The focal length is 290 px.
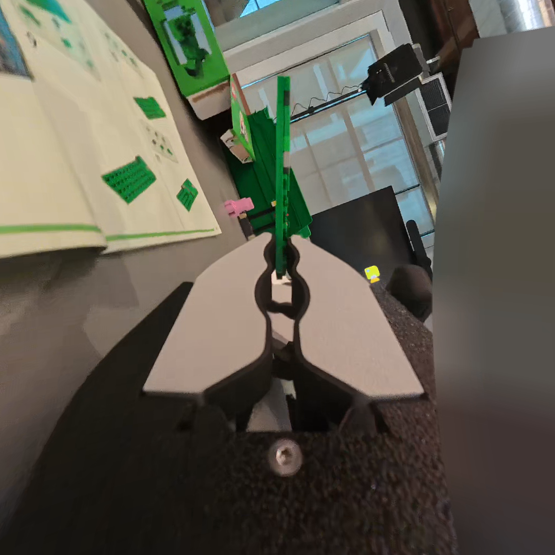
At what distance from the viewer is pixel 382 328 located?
0.08 meters

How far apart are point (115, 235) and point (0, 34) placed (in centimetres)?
7.3

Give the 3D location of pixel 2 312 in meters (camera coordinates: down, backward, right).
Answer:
(0.009, -0.077, -0.072)

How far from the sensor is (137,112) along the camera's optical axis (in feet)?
0.69

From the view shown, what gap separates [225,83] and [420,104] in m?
3.64

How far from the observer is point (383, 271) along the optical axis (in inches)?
116.64

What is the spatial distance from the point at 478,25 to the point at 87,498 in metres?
3.33

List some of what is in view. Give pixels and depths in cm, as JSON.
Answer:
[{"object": "box", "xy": [176, 7], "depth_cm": 36.9}, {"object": "grey table", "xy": [32, 341], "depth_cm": 8.2}, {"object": "plate", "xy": [282, 159], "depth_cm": 12.9}]

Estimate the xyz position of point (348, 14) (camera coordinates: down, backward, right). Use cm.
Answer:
(-349.5, -354.4, 94.8)

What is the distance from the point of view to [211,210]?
13.15 inches

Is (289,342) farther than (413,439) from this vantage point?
Yes

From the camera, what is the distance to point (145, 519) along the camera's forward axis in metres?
0.05

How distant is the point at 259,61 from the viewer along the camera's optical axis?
3827 mm

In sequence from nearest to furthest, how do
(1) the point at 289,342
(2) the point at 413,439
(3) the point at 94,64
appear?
(2) the point at 413,439
(3) the point at 94,64
(1) the point at 289,342

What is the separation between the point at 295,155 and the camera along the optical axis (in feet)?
13.67

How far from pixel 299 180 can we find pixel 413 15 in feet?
8.06

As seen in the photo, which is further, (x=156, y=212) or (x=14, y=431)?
(x=156, y=212)

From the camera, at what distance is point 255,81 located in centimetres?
391.2
